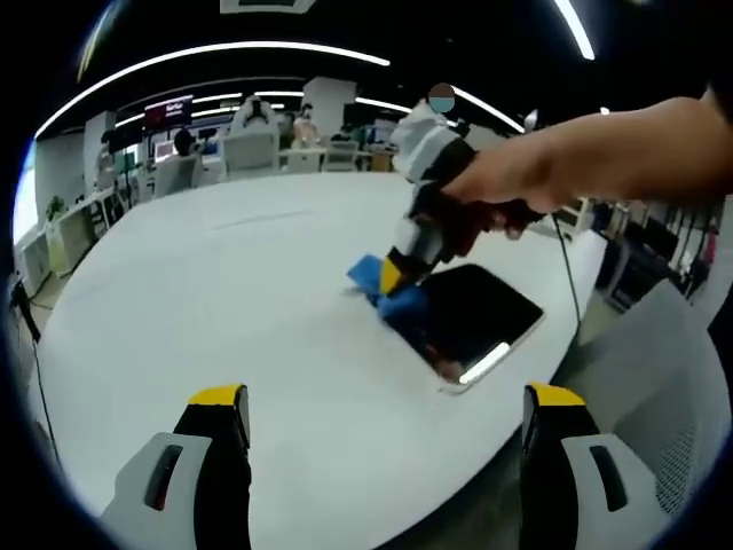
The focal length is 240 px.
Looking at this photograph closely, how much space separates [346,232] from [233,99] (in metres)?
5.82

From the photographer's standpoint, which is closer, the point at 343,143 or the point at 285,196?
the point at 285,196

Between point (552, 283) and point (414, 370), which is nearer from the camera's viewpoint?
point (414, 370)

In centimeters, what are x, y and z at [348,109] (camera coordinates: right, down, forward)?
(-53.4, -299.5, 348.3)

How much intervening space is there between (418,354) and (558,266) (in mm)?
503

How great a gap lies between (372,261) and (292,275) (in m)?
0.12

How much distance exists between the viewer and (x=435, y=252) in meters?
0.22

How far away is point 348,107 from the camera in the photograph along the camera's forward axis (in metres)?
3.46

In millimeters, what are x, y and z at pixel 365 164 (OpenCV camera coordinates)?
(-245, -2139, 4141)

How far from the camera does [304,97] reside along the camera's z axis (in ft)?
14.45

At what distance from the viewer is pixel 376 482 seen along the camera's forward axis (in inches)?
4.85

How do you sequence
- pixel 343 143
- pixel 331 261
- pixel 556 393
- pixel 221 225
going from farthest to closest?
1. pixel 343 143
2. pixel 221 225
3. pixel 331 261
4. pixel 556 393

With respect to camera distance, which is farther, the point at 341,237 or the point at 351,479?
the point at 341,237

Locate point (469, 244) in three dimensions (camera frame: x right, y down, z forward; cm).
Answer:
(9.2, -3.6, 23.5)

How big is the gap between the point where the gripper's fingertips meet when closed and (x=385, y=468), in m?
0.08

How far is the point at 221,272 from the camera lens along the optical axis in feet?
1.02

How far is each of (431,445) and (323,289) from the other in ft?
0.73

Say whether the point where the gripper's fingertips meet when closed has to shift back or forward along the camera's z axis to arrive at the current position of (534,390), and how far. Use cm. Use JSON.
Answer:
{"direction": "back", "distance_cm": 3.9}

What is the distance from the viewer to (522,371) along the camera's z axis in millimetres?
218

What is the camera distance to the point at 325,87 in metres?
4.43

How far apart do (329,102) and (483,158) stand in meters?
6.29

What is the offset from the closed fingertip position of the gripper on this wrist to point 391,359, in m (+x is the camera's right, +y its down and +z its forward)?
(0.014, 0.025, 0.100)

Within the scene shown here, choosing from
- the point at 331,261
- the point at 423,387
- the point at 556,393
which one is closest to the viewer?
the point at 556,393

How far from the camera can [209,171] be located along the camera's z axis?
192.3cm

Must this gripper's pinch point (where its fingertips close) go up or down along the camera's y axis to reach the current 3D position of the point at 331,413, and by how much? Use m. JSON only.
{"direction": "down", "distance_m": 0.054}

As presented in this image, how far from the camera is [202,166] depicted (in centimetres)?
162.8

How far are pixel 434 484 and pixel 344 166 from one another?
135.49 inches
